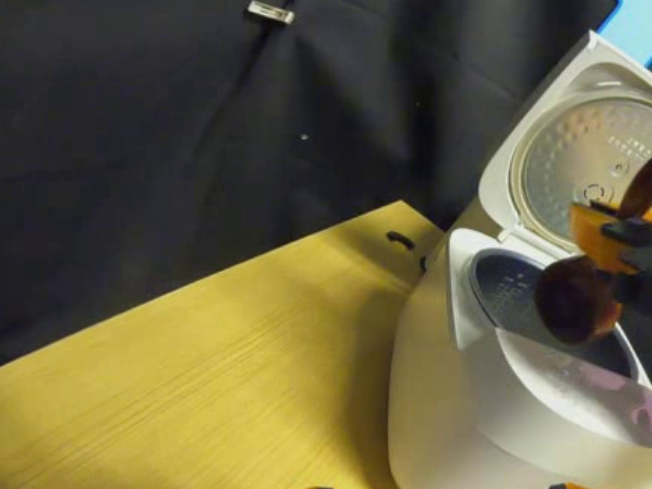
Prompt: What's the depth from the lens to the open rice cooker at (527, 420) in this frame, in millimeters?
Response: Its depth is about 236 millimeters.

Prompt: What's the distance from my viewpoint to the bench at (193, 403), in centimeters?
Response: I'd estimate 35.1 centimeters.

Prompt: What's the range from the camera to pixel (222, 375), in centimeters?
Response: I'd estimate 38.9 centimeters.

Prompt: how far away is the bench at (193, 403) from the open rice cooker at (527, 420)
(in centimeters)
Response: Looks like 24.8 centimeters.

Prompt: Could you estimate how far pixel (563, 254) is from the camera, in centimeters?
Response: I'd estimate 47.9 centimeters.

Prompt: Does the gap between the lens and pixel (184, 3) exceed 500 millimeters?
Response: yes

